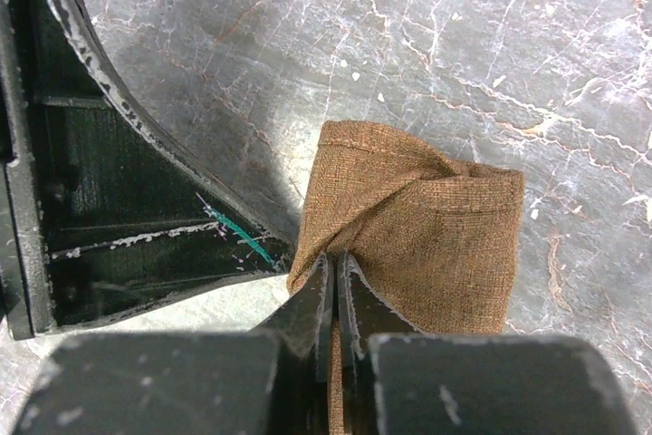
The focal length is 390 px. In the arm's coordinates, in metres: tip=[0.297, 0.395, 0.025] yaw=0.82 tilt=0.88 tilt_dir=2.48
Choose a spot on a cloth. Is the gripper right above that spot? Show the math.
Cloth: at (418, 208)
Where the gripper would land: (341, 258)
Offset right in the picture ≈ 0.030 m
Offset up in the picture ≈ 0.021 m
Picture right, in the arm's axes = (cos(yaw), sin(yaw)) = (cos(0.82), sin(0.82)) = (0.682, 0.731)
Picture up, in the arm's axes = (-sin(yaw), cos(yaw)) = (-0.731, 0.682)
Move = offset right · picture right + offset up · picture up = 0.030 · (0.682, 0.731) + 0.021 · (-0.731, 0.682) = (0.005, 0.036) m
Target = tip + move = (0.297, 0.395) + (0.005, 0.036) = (0.302, 0.431) m
Length of the move = √(0.005² + 0.036²) = 0.036 m
Lined up (within 0.02 m)? 0.036 ≥ 0.02, so no
